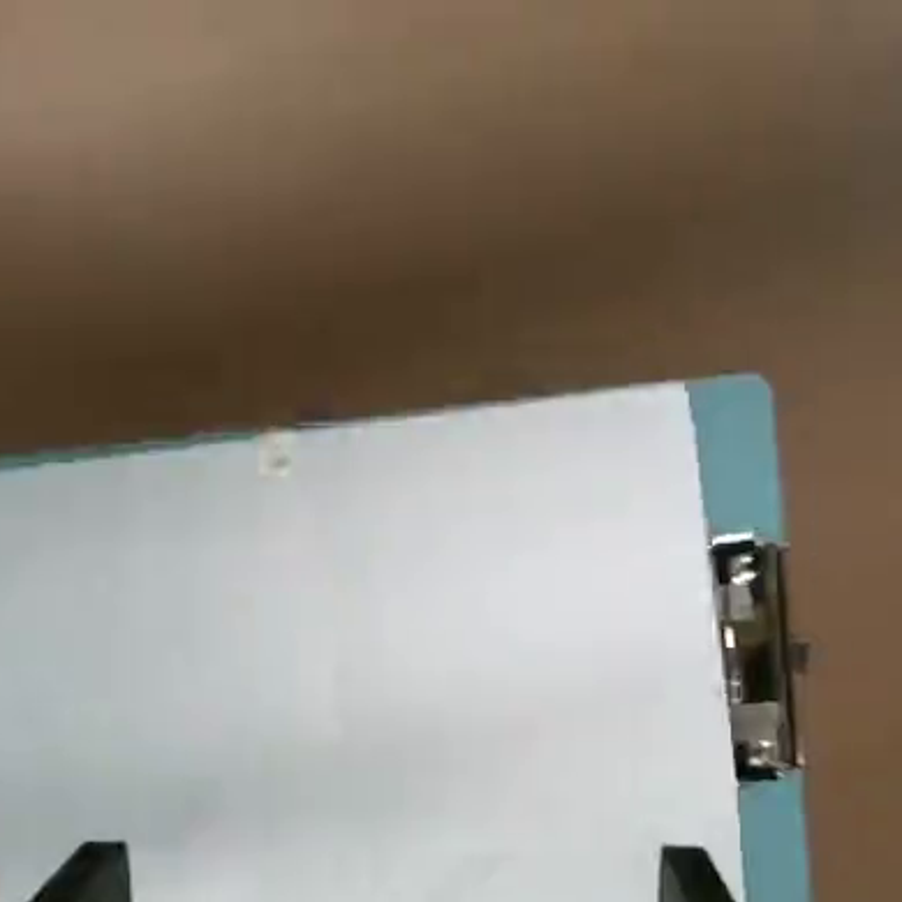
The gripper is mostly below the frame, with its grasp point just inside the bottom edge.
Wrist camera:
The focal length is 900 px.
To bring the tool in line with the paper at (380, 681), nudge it left.
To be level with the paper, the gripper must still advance 19.3 cm.
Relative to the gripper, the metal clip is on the right.
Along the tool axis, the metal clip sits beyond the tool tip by 19.5 cm.
